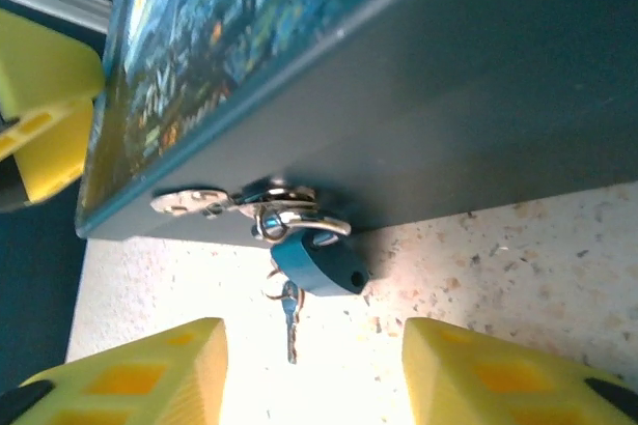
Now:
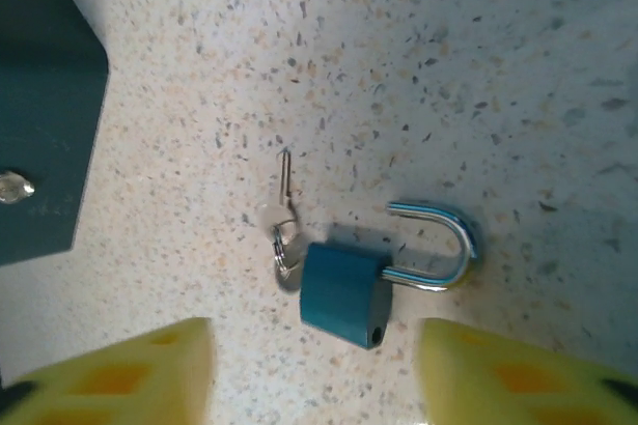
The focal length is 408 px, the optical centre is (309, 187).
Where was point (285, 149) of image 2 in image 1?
out of view
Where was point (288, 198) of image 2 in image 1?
out of view
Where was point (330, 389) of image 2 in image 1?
out of view
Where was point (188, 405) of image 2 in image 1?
on the gripper
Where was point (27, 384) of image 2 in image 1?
on the gripper
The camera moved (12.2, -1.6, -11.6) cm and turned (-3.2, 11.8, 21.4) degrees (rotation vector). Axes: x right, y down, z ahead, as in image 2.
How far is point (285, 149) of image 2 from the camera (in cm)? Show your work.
Match in image 1: out of view, so can't triangulate
Depth by eye ≈ 13.1 cm
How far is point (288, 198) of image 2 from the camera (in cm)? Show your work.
Match in image 1: out of view, so can't triangulate
Depth by eye ≈ 13.3 cm
